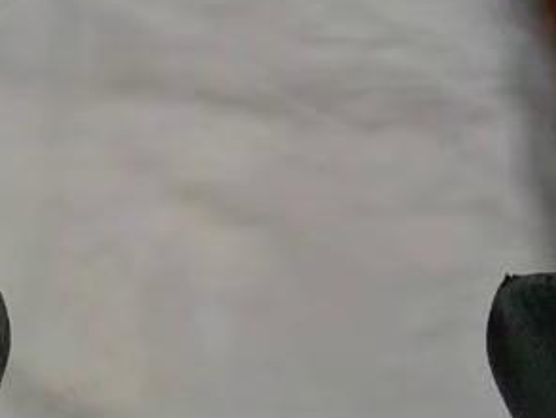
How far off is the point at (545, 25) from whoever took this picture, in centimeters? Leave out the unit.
45.8
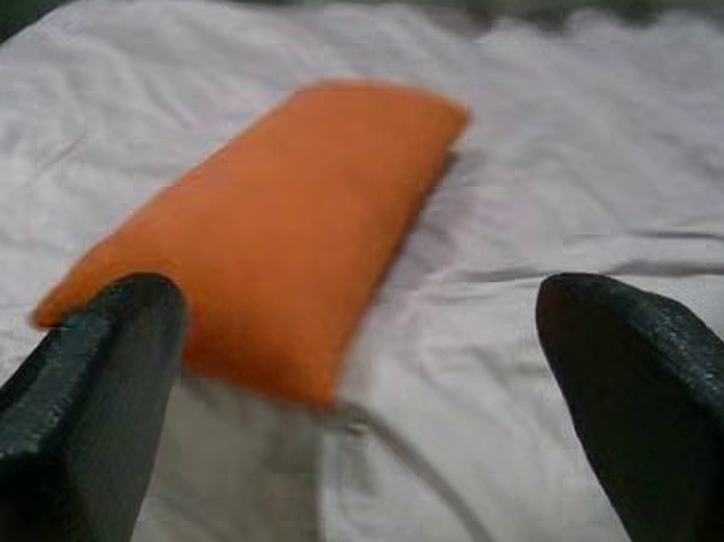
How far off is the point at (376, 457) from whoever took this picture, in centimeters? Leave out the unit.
40.7
